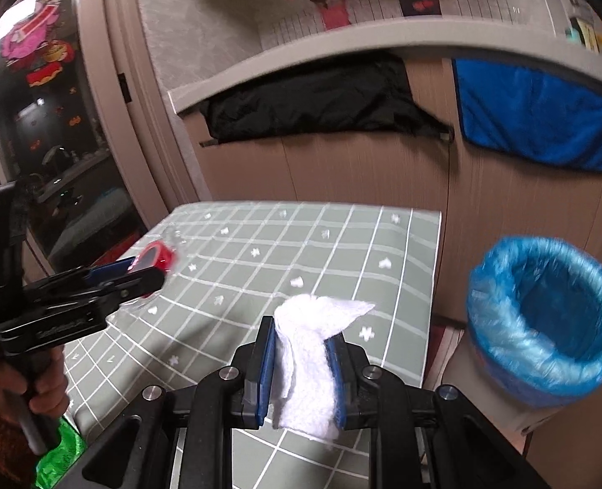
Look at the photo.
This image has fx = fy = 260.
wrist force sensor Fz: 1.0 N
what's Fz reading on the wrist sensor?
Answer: The wrist force sensor reads 1.0 N on Fz.
Depth to point 401,94, please. Report lengths in cm. Write numbers in words.
Answer: Forty centimetres
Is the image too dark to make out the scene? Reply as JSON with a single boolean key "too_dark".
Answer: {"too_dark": false}
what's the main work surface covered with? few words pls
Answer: Grey-green checked cloth with white stars
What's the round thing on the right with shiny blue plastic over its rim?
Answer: It looks like a trash bin lined with a blue plastic bag.
